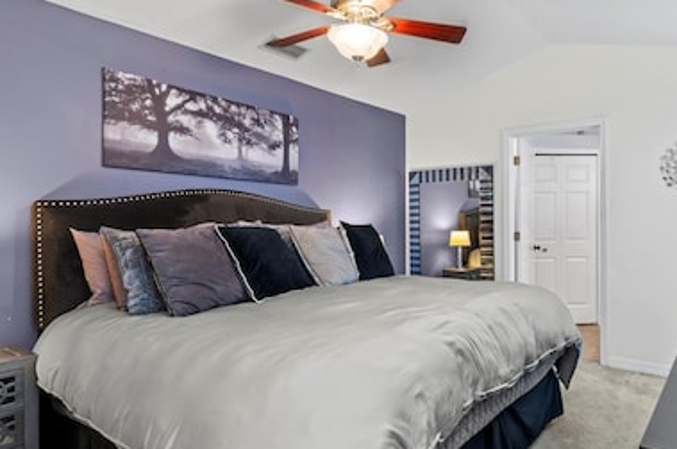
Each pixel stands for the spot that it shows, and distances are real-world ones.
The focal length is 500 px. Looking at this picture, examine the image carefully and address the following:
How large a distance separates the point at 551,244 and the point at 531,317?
3.20 meters

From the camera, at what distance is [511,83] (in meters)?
4.53

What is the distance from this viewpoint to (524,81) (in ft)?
14.5

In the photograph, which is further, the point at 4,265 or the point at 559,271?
the point at 559,271

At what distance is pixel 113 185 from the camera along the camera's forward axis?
10.6ft

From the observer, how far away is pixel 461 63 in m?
4.41

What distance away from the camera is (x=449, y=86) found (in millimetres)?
4915

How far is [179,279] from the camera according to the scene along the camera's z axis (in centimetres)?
251

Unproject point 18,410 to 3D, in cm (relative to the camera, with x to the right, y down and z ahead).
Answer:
(-137, 81, 243)

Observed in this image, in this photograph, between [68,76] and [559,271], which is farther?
[559,271]

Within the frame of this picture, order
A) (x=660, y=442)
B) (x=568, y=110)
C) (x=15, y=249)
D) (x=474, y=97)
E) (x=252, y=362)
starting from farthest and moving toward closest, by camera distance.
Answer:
(x=474, y=97) → (x=568, y=110) → (x=15, y=249) → (x=252, y=362) → (x=660, y=442)

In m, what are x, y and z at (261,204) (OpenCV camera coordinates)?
(-0.55, -0.15, 3.92)

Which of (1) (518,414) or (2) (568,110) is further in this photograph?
(2) (568,110)

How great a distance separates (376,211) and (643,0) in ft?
9.77

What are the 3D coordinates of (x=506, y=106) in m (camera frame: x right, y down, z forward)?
(1.64, -1.14, 4.59)

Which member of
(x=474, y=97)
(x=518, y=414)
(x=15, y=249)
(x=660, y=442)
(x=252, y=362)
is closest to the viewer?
(x=660, y=442)

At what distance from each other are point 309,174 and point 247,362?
9.60ft

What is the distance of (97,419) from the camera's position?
6.78 feet

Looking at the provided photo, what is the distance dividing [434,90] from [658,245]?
8.42 feet

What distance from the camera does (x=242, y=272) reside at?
2818 millimetres

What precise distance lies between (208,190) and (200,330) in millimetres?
1756

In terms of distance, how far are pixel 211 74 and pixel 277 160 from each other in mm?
813

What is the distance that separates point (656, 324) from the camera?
362 cm
